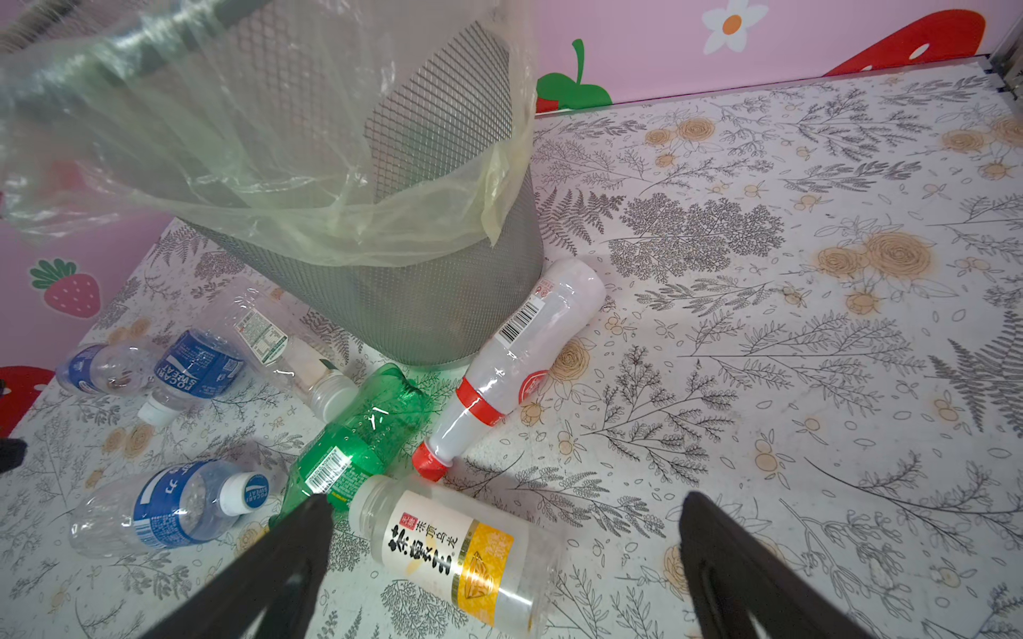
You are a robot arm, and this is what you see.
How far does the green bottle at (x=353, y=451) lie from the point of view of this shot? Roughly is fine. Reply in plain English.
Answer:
The scene depth at the green bottle at (x=353, y=451) is 0.28 m.
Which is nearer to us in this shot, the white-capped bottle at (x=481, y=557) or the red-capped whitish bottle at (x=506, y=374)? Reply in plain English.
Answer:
Looking at the white-capped bottle at (x=481, y=557) and the red-capped whitish bottle at (x=506, y=374), what sits nearer the lens is the white-capped bottle.
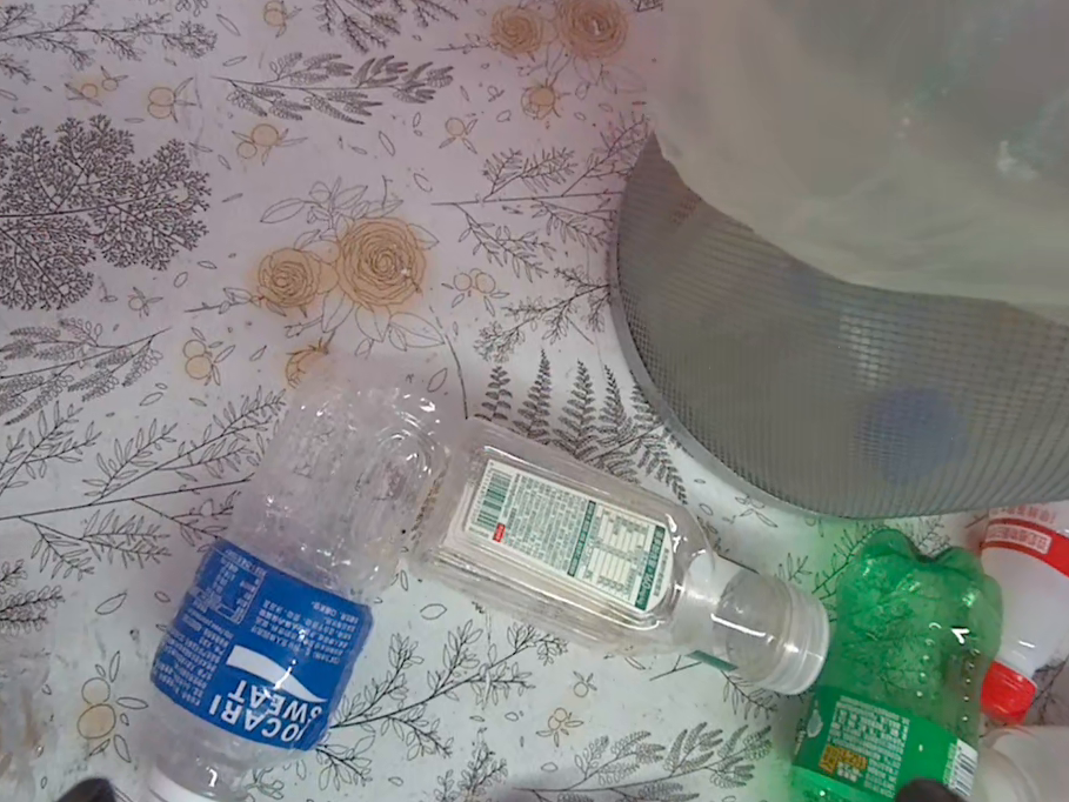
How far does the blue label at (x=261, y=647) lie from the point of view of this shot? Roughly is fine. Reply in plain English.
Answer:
The scene depth at the blue label at (x=261, y=647) is 0.25 m.
